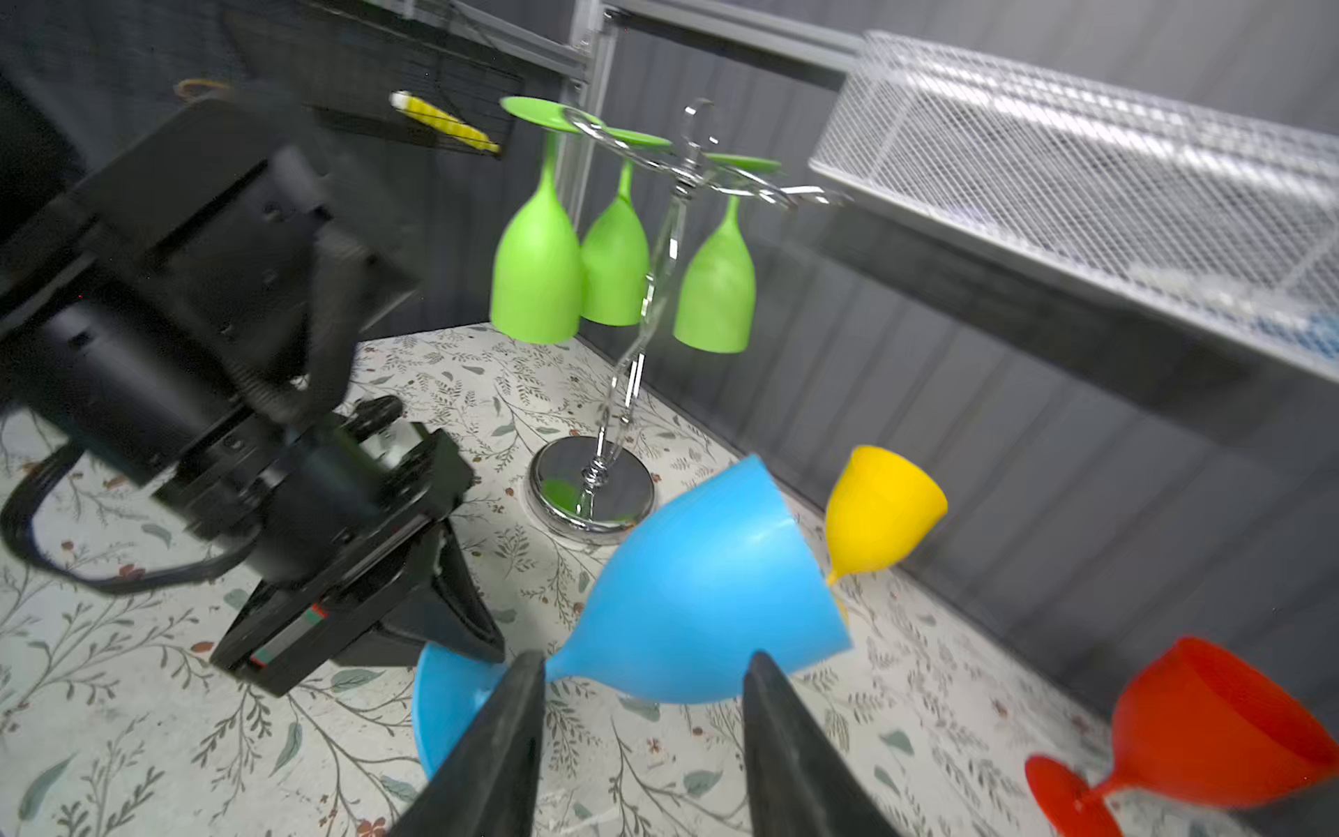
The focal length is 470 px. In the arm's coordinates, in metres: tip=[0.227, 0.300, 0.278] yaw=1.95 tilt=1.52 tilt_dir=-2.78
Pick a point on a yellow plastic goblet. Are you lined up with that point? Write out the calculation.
Yellow plastic goblet: at (886, 503)
Spot straight below the gripper: below the image
Gap right in the image ≈ 0.240 m
Gap up in the image ≈ 0.237 m
Image right, in the arm's axes = (cos(yaw), sin(yaw)) = (cos(1.95), sin(1.95)) = (-0.370, 0.929)
Image up, in the arm's axes = (-sin(yaw), cos(yaw)) = (-0.929, -0.370)
Move = gap right × image right + gap up × image up = 0.240 × (-0.370, 0.929) + 0.237 × (-0.929, -0.370) = (-0.309, 0.135) m
Target = tip + move = (0.227, 0.300) + (-0.309, 0.135) = (-0.082, 0.435) m
Length of the move = √((-0.309)² + 0.135²) = 0.337 m
Lined up (within 0.02 m)? 0.337 ≥ 0.02, so no
